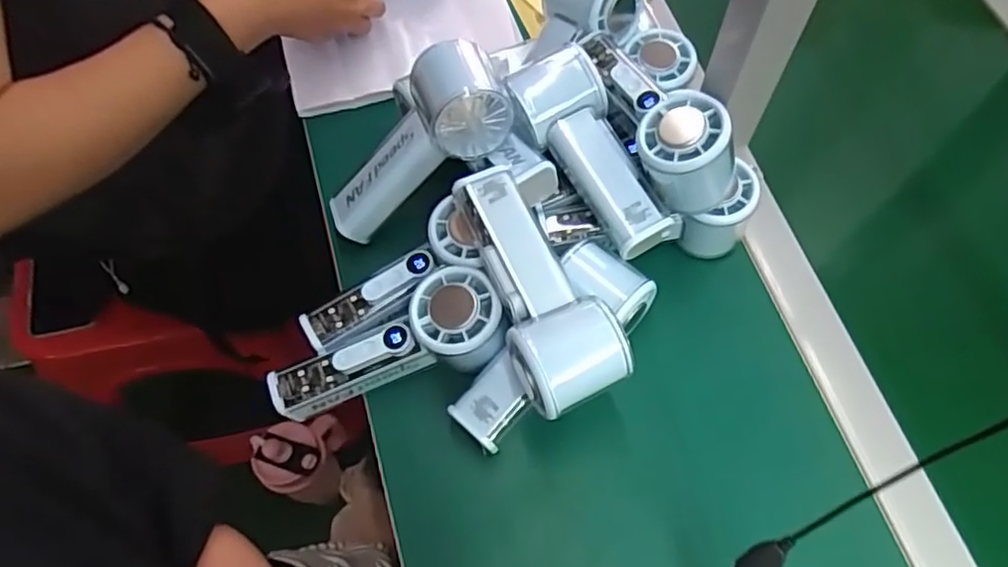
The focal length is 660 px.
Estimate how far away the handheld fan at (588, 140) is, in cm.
45.0
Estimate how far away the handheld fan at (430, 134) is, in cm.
44.6
